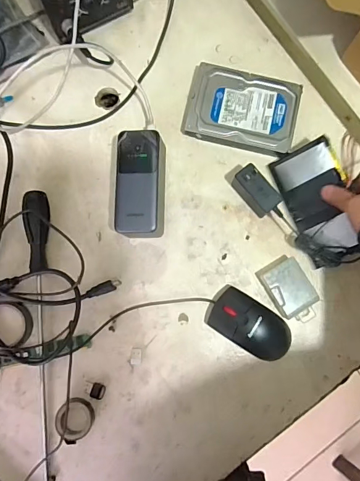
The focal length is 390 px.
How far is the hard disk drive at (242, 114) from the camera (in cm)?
54.1
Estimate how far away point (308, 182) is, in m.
0.510
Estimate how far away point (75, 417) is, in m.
0.476
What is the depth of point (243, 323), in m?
0.494
